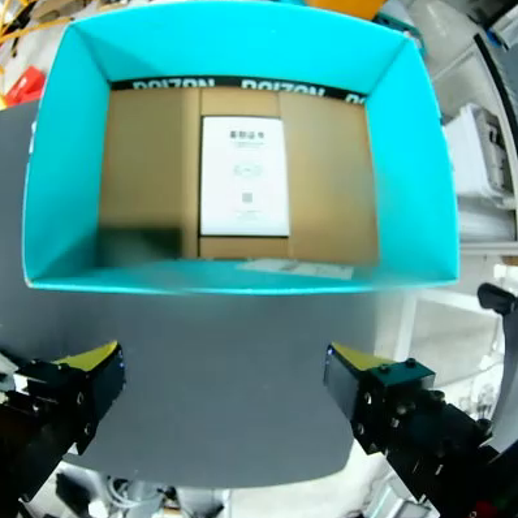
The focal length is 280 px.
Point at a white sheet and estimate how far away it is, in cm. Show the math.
Position in the image: (245, 177)
Opposite edges: (200, 175), (286, 177)
Apparent span = sqrt((286 - 200)^2 + (177 - 175)^2) = 86 px
Real span ≈ 11.2 cm
Depth = focal length * real span / apparent span = 280 * 11.2 / 86 = 36.5 cm
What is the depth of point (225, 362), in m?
0.350
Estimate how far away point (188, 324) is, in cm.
34.9
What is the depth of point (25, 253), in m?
0.189
